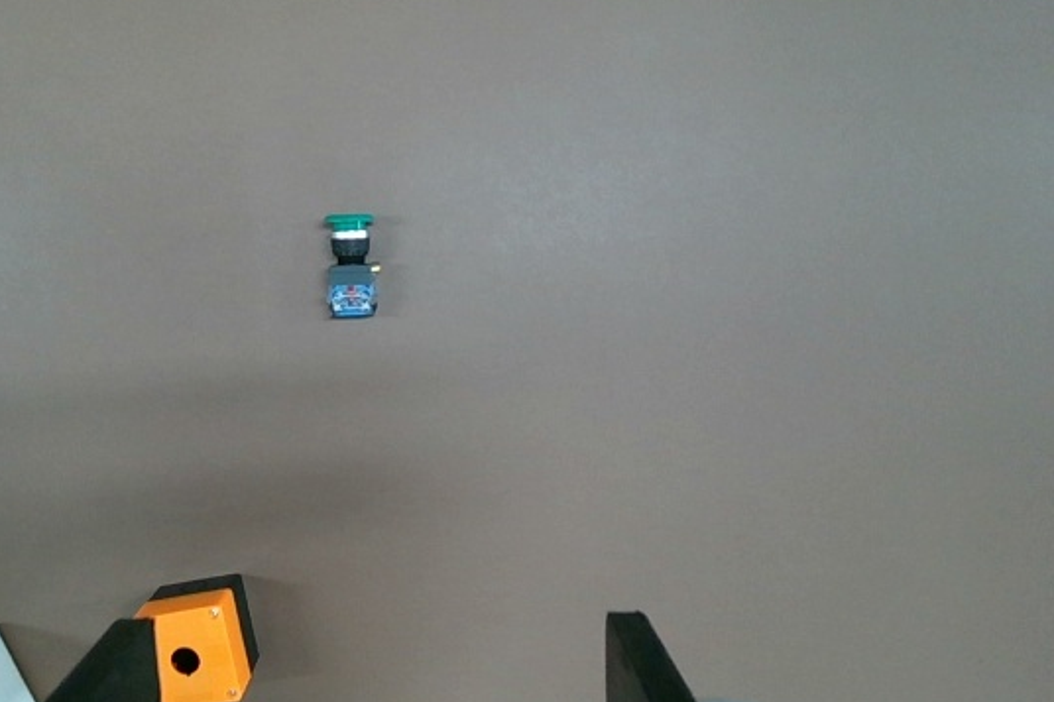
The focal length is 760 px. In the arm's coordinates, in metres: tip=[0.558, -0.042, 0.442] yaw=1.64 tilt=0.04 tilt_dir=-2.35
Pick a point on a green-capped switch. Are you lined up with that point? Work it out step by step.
Green-capped switch: at (351, 266)
Going straight down, the gripper lands at: (429, 377)
Gap right in the picture ≈ -0.059 m
Gap up in the picture ≈ 0.089 m
Picture right, in the arm's axes = (cos(yaw), sin(yaw)) = (cos(1.64), sin(1.64)) = (-0.069, 0.998)
Picture up, in the arm's axes = (-sin(yaw), cos(yaw)) = (-0.998, -0.069)
Move = gap right × picture right + gap up × picture up = -0.059 × (-0.069, 0.998) + 0.089 × (-0.998, -0.069) = (-0.085, -0.065) m
New position = tip + move = (0.558, -0.042) + (-0.085, -0.065) = (0.473, -0.107) m
Length of the move = √((-0.085)² + (-0.065)²) = 0.107 m
Lined up (within 0.02 m)? 0.107 ≥ 0.02, so no
